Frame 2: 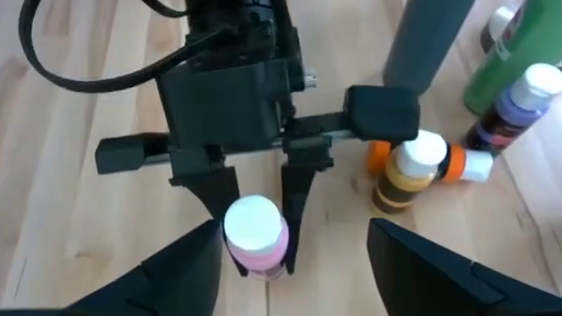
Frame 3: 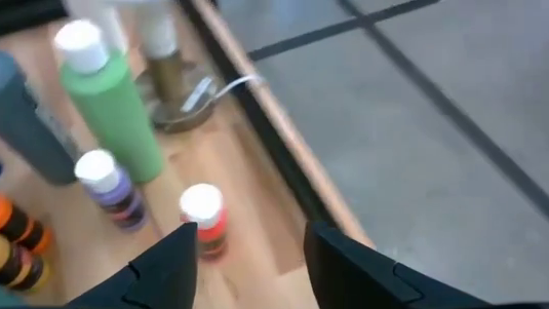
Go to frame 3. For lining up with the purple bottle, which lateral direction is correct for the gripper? Left
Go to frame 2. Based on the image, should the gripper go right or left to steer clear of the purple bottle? Left
